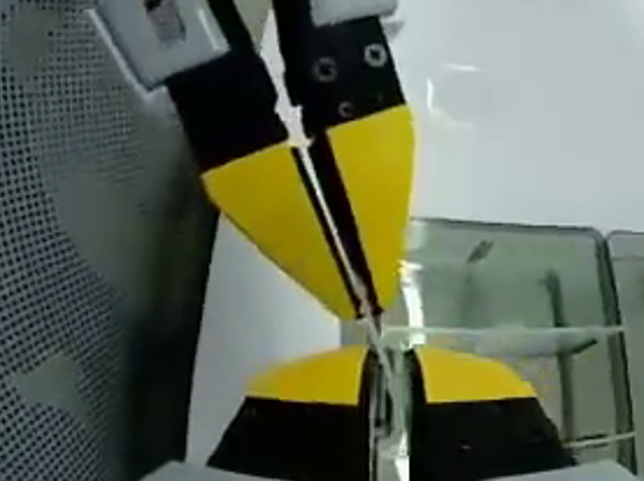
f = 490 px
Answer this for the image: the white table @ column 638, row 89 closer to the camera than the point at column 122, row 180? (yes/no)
no
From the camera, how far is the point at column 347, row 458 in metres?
0.073
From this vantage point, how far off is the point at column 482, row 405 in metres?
0.084
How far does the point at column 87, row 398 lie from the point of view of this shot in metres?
0.213
